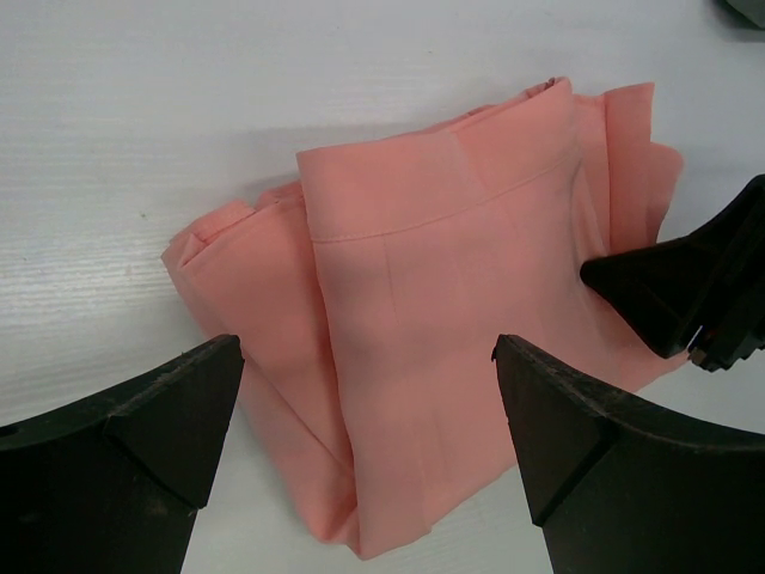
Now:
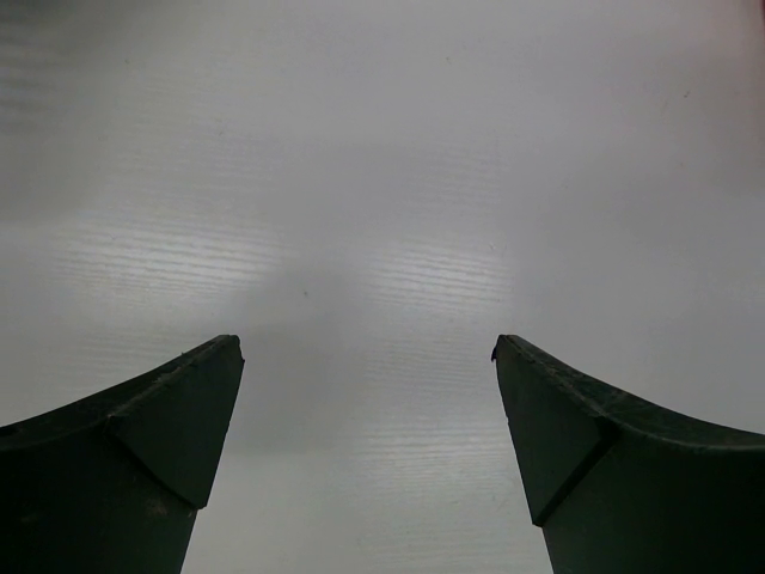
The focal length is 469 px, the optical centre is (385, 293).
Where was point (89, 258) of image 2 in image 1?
out of view
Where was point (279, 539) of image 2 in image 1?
hidden
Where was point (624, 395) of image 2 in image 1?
on the gripper
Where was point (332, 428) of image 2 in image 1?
hidden
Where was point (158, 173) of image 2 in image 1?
out of view
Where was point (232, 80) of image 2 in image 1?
out of view
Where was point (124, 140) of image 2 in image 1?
out of view
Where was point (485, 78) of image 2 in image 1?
out of view
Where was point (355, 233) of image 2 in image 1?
[191, 135]
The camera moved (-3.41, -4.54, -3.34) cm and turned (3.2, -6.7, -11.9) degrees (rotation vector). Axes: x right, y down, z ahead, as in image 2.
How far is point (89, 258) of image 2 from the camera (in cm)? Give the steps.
Match in image 1: out of view, so can't triangulate
Depth by eye ≈ 24.6 cm
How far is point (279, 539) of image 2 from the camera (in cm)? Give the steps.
Match in image 1: hidden, so can't triangulate
Depth by eye ≈ 26.9 cm
